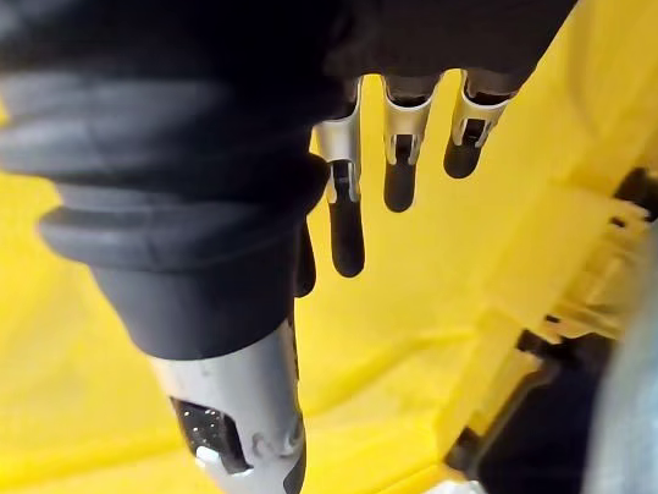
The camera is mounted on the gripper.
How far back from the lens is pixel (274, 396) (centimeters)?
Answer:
The camera is 7.1 centimeters from pixel (274, 396).
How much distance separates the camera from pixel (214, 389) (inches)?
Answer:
It's about 2.6 inches away.
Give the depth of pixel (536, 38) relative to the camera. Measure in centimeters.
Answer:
Looks like 6.9 centimeters.
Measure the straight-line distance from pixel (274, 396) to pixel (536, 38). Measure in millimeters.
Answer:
Best guess: 84 millimeters.
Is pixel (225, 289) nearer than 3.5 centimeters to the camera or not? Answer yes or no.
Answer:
no
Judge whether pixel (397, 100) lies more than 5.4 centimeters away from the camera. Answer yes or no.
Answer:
yes
